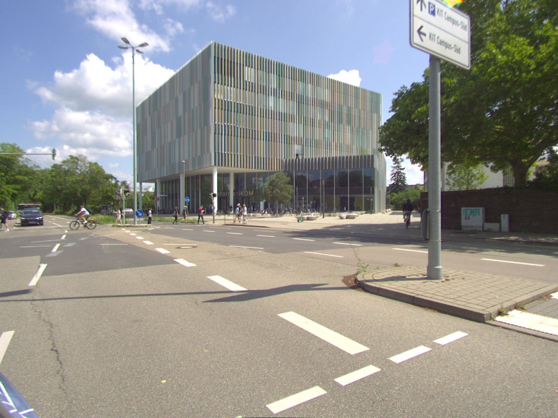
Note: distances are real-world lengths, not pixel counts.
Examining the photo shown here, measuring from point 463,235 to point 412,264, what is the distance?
12315 mm

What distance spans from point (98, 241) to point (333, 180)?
162ft

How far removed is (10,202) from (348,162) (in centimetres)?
7440

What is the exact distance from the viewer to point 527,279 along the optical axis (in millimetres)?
6704

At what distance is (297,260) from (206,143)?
5212 cm

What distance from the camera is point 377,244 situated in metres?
14.6

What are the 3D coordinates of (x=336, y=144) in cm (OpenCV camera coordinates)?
(1231, -1336, 7445)

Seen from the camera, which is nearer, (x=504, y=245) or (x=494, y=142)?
(x=504, y=245)

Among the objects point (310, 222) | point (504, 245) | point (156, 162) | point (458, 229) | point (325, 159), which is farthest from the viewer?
point (156, 162)

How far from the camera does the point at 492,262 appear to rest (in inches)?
353

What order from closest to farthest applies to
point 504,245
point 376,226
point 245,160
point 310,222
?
point 504,245 → point 376,226 → point 310,222 → point 245,160

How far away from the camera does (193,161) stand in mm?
62447

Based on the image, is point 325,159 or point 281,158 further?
point 325,159

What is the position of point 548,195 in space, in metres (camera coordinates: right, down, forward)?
(13.76, -0.66, 17.94)

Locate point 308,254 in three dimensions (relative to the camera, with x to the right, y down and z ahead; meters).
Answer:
(0.89, 1.33, 10.45)

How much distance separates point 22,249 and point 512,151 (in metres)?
24.2

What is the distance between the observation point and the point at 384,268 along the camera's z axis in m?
7.34

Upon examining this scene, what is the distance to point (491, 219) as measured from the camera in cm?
1986

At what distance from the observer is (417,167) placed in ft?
92.0

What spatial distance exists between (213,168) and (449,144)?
45.5 m

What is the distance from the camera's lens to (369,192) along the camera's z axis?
6043 centimetres

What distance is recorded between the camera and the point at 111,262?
9.82 m

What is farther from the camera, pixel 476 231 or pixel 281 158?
pixel 281 158
